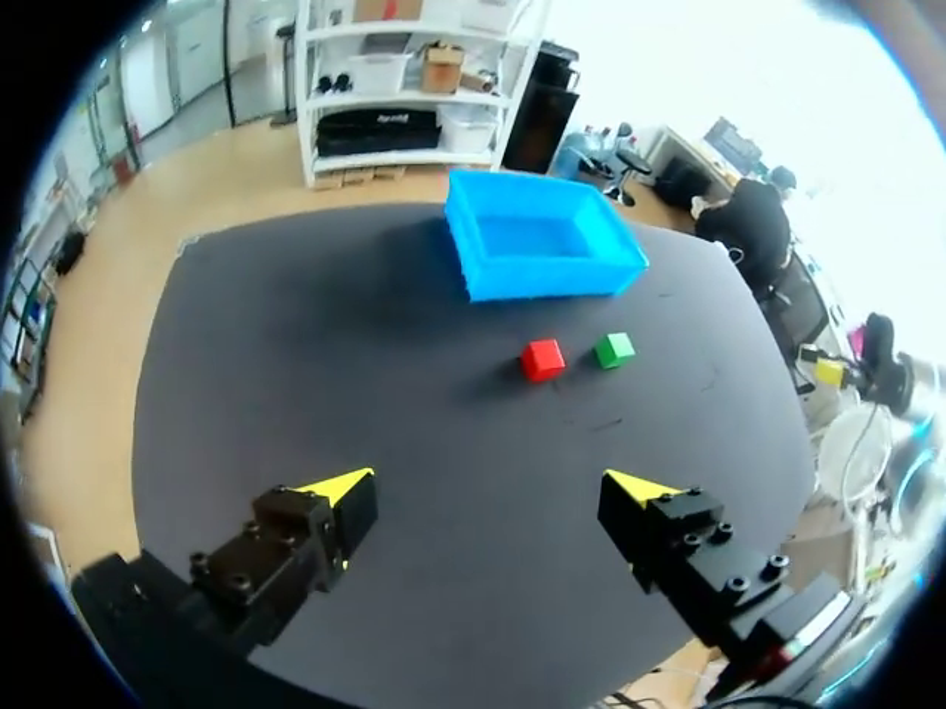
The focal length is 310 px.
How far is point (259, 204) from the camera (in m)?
1.21
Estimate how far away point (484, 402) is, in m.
0.29
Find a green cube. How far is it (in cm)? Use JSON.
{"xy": [615, 347], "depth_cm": 31.7}
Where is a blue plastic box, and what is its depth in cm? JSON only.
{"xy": [534, 237], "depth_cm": 40.6}
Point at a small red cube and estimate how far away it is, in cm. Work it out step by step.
Pixel: (543, 362)
Edge pixels: (524, 365), (561, 353)
Apparent size = sqrt((561 - 524)^2 + (365 - 353)^2) = 39 px
True size: about 3.7 cm
Distance from the camera = focal length * true size / apparent size = 310 * 3.7 / 39 = 29.4 cm
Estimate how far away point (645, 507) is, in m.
0.07
